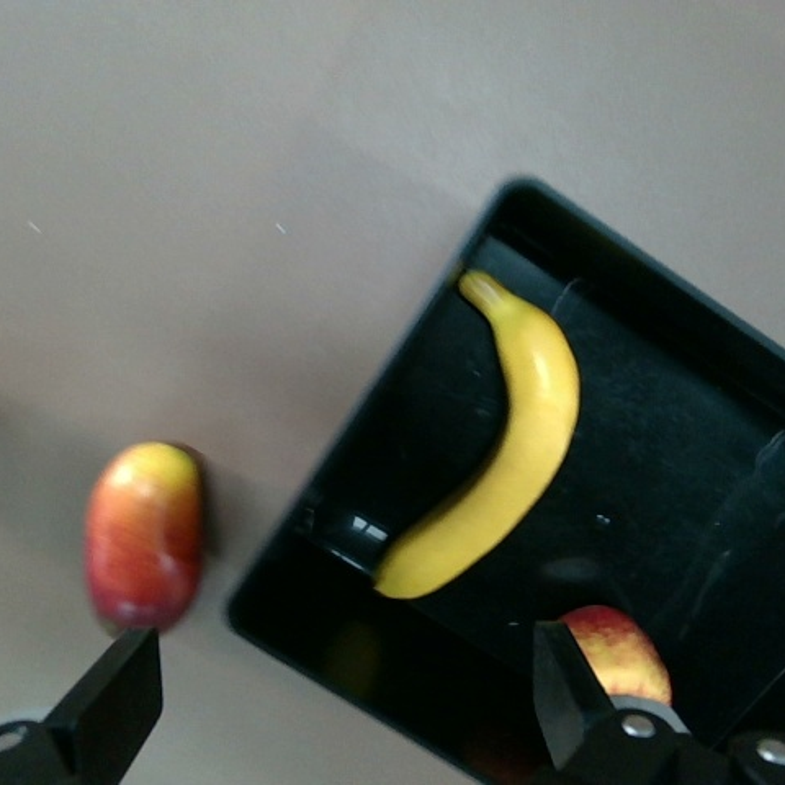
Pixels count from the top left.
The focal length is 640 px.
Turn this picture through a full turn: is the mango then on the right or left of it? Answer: left
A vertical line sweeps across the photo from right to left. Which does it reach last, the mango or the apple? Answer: the mango
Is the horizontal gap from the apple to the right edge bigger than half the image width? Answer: no
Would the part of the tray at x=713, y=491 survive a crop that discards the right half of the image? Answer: no
